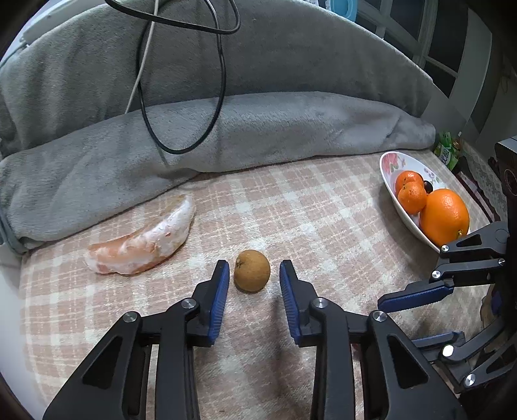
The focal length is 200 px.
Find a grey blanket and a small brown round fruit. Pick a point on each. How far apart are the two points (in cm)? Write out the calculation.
Grey blanket: pixel (94, 166), depth ≈ 13.4 cm
Small brown round fruit: pixel (252, 271), depth ≈ 12.2 cm
Offset across the image ≈ 16.6 cm
Depth offset = 13.4 - 12.2 = 1.2 cm
Straight-line distance = √(offset across the image² + depth offset²) = √(16.6² + 1.2²) = 16.6 cm
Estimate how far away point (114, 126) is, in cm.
13.8
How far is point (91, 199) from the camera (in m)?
0.135
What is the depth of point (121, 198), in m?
0.149
